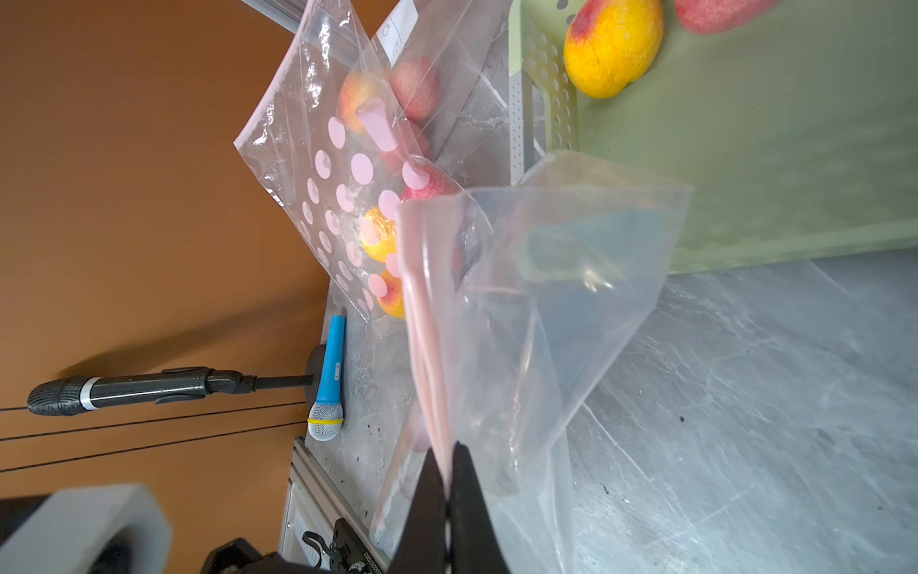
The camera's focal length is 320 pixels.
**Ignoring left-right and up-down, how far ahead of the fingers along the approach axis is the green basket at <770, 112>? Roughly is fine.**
15 cm

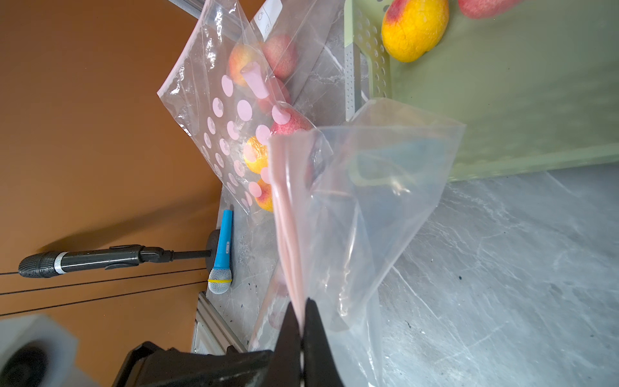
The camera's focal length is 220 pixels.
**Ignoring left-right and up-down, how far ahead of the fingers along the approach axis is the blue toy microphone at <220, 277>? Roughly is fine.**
29 cm

